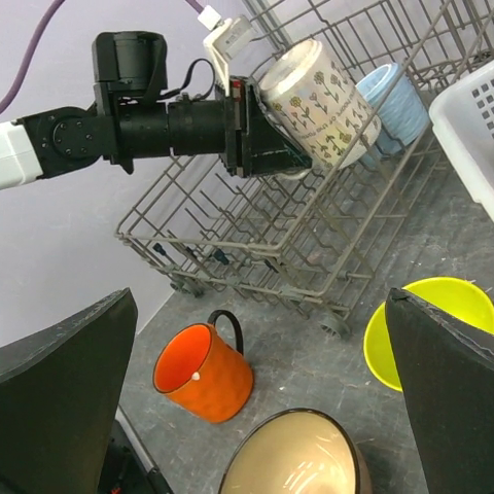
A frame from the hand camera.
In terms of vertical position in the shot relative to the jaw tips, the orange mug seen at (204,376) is further down.
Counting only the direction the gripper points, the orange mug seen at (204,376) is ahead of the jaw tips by 0.110m.
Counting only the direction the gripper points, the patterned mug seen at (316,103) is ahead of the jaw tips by 0.322m.
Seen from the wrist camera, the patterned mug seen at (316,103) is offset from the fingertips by 0.055m to the right.
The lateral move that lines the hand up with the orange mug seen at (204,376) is 0.062m to the left.
